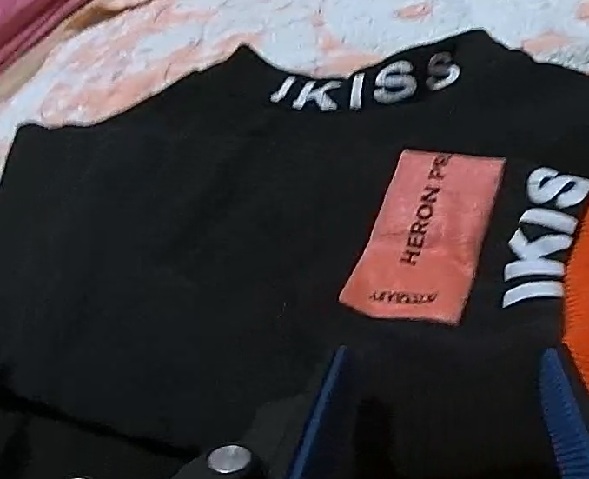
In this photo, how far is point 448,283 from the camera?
0.528 ft

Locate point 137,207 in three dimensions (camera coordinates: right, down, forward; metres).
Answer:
(-0.068, -0.013, 0.221)

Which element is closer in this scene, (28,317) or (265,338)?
(265,338)

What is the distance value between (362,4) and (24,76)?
0.39m

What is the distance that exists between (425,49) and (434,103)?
0.03 meters

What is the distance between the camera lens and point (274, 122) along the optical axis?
0.25 metres

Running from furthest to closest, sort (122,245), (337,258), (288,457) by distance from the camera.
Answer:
1. (122,245)
2. (337,258)
3. (288,457)

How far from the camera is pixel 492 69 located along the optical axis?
0.747ft

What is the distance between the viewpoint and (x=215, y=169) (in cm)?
22.8

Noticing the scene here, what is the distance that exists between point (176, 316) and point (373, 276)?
6.8 centimetres

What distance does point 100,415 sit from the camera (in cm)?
16.9

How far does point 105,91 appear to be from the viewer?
1.243 feet

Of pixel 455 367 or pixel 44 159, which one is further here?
pixel 44 159

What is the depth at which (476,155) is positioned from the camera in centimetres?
19.7

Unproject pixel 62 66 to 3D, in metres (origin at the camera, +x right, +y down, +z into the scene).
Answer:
(-0.235, -0.159, 0.467)

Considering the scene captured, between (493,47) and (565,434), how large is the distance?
0.675ft

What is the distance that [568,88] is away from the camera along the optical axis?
20.6 cm

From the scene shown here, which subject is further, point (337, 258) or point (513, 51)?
point (513, 51)

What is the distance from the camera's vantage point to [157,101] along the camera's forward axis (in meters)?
0.29

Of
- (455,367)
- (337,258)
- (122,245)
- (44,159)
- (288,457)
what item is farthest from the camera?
(44,159)

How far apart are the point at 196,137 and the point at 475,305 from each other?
15.4cm

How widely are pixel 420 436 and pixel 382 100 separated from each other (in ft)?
0.53

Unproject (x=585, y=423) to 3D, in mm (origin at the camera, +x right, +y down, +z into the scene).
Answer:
(49, 33, 79)
